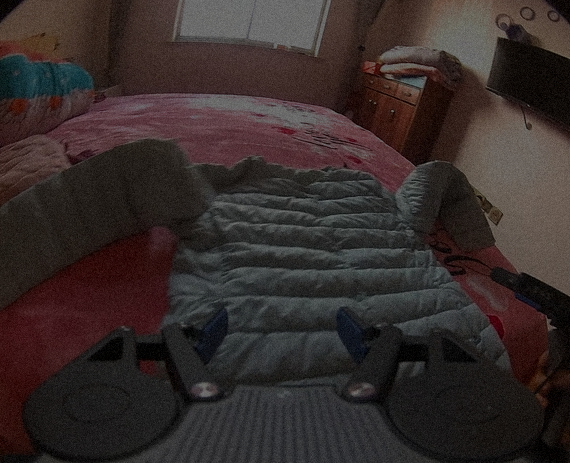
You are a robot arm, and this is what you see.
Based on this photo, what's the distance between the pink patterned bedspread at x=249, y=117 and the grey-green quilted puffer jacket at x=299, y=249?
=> approx 84.8 cm
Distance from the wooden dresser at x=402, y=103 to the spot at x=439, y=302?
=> About 193.3 cm.
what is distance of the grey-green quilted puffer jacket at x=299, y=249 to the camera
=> The depth is 33.9 cm.
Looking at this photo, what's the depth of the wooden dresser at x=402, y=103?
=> I'd estimate 165.9 cm.
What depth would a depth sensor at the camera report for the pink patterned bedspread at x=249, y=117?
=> About 97.2 cm from the camera.
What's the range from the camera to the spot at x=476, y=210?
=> About 49.1 cm.
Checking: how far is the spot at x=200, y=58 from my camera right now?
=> Close to 197.0 cm.
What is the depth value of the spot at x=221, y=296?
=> Depth: 28.1 cm.
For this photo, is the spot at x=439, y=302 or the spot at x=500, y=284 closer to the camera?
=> The spot at x=439, y=302, I think.
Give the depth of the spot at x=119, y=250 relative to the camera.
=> 33.2 cm from the camera.
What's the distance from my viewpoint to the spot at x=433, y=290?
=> That's 33.4 cm.
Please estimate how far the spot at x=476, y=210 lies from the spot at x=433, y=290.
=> Looks like 31.5 cm.
